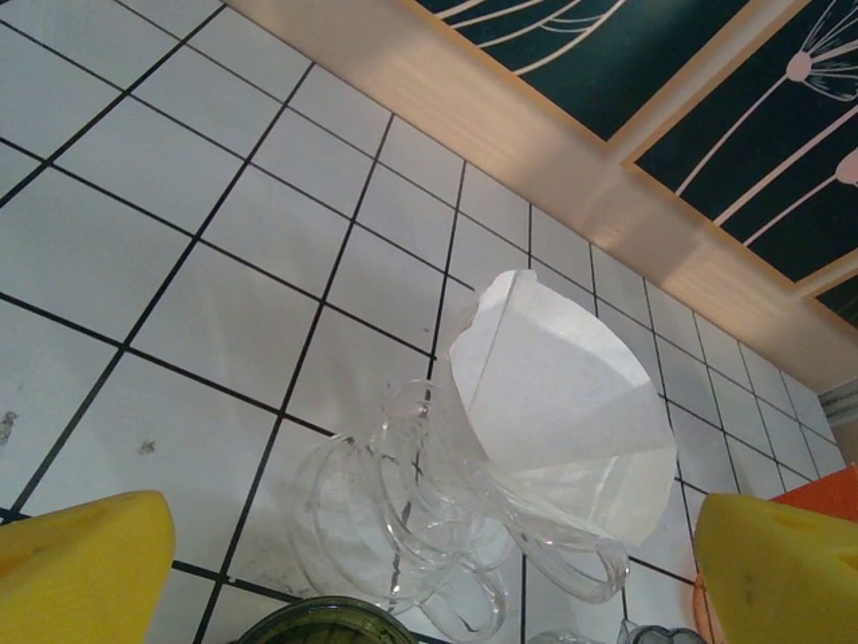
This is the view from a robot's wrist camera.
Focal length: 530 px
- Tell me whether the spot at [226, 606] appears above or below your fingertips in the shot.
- Below.
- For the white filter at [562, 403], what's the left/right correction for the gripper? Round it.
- Right: 0.06 m.
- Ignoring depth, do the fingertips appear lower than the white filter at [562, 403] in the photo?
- Yes.
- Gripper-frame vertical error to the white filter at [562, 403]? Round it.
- Down: 0.06 m.
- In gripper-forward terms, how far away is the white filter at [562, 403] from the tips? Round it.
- About 0.13 m.
